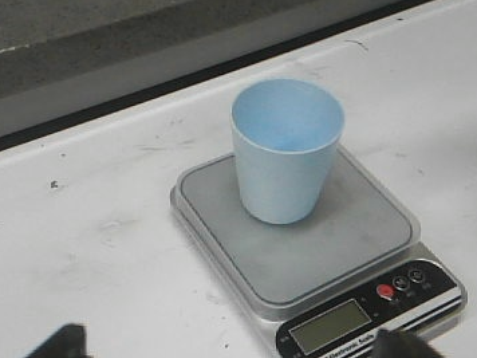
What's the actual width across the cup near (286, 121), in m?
Probably around 0.064 m.

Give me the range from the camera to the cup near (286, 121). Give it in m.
0.461 m or so.

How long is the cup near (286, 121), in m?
It's about 0.099 m long.

